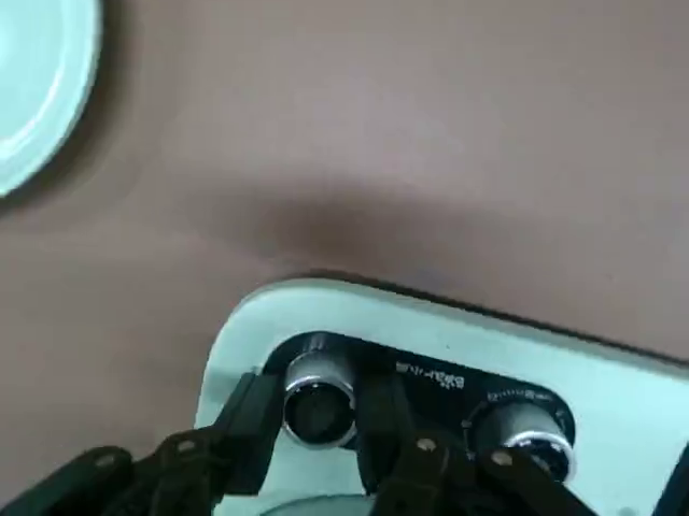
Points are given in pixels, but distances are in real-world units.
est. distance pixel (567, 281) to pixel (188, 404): 222 mm
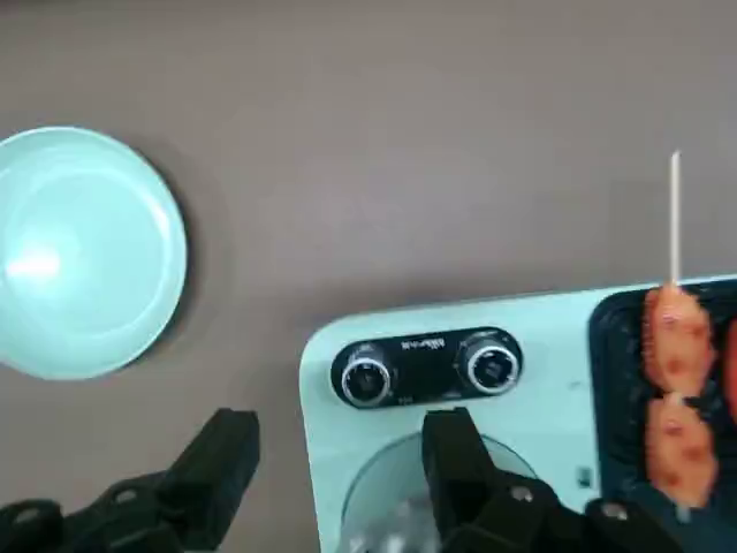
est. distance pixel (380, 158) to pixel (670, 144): 233 mm
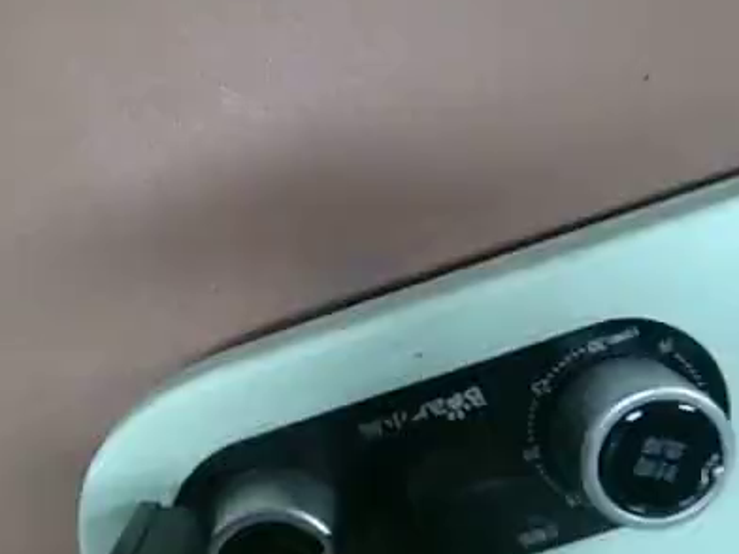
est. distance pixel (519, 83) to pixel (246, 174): 83 mm
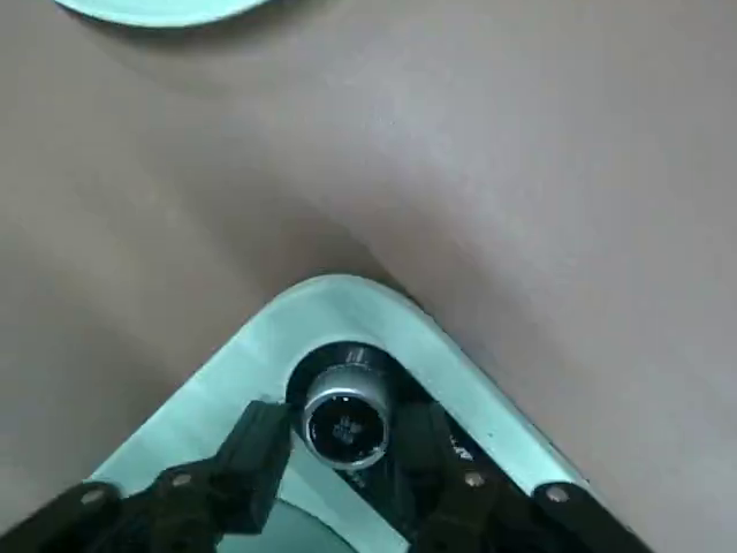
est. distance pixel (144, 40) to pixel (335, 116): 96 mm
